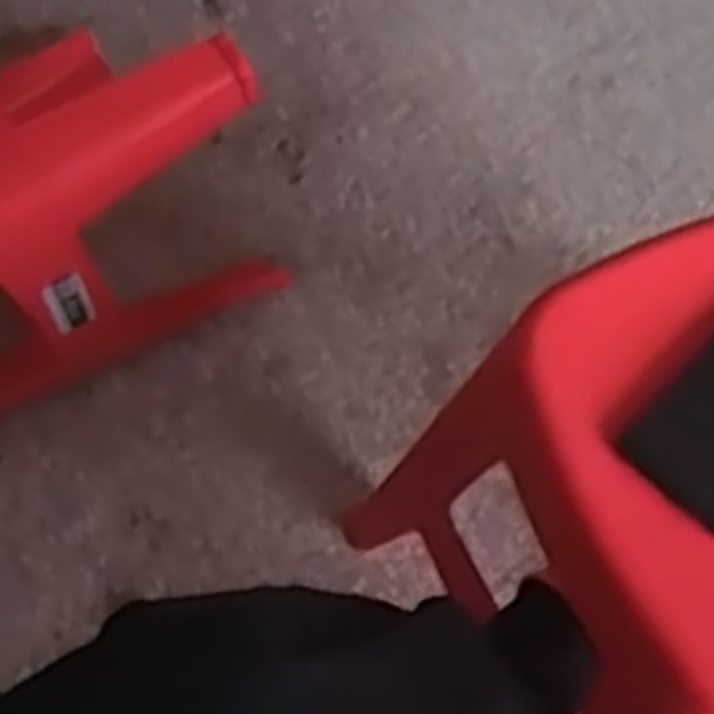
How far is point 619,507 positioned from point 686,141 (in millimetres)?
743

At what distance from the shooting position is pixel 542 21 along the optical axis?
1389 mm

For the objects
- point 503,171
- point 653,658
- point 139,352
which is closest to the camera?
point 653,658

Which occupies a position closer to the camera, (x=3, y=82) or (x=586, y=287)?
(x=586, y=287)

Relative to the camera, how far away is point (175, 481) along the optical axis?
1202 mm

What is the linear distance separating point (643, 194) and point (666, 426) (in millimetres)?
649

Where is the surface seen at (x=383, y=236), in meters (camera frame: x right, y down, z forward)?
(0.025, -0.121, 1.293)

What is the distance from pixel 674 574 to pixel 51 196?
0.516 meters

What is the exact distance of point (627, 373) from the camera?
2.377 feet

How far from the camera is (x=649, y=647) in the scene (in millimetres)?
697

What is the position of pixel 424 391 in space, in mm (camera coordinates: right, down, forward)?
(63, 34, 1232)

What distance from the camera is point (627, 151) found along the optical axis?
134.9 cm

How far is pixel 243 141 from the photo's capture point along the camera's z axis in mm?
1350

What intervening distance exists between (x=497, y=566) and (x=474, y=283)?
0.279m

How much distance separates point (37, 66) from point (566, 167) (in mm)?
559

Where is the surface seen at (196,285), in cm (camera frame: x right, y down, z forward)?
(-16.3, -7.1, 126.3)

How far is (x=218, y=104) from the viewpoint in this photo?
93.5 centimetres

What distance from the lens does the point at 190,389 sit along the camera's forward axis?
1.197m

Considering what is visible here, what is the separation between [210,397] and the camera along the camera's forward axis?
1.200 meters

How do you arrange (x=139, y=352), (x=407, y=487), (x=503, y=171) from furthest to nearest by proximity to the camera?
1. (x=503, y=171)
2. (x=139, y=352)
3. (x=407, y=487)

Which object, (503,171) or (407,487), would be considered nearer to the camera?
(407,487)

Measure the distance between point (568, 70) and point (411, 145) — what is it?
0.613ft
